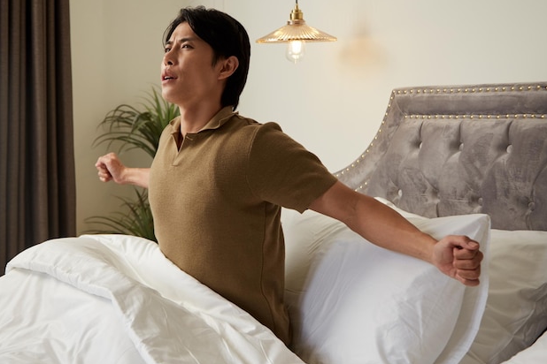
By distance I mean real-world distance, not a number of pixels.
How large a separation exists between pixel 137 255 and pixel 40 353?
47 centimetres

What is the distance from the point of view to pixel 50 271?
176cm

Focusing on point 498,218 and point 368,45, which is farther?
point 368,45

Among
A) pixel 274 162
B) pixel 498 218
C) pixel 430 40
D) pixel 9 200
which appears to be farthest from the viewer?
pixel 9 200

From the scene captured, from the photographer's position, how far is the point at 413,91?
2.43m

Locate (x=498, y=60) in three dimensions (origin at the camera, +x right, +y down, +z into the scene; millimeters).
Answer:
(736, -398, 2298)

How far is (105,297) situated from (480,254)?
80 cm

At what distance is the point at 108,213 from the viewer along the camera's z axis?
400cm

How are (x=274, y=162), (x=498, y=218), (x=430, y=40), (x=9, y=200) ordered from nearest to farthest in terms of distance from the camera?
(x=274, y=162) → (x=498, y=218) → (x=430, y=40) → (x=9, y=200)

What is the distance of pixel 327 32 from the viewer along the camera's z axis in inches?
117

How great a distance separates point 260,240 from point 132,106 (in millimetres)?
2533

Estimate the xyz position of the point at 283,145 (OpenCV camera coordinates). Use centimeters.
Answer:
(2, -9, 164)

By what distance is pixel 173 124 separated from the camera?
6.60 feet

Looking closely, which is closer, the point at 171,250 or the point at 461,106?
the point at 171,250

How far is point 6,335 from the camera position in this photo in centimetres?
163

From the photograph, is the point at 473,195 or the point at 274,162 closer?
the point at 274,162

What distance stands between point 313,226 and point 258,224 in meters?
0.27

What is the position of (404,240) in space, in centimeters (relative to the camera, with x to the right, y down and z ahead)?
(29, 13, 154)

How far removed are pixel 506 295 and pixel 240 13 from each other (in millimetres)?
2266

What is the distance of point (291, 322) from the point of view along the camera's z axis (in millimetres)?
1773

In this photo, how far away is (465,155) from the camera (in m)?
2.14

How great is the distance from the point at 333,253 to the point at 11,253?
6.90 ft

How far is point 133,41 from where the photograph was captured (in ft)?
13.0
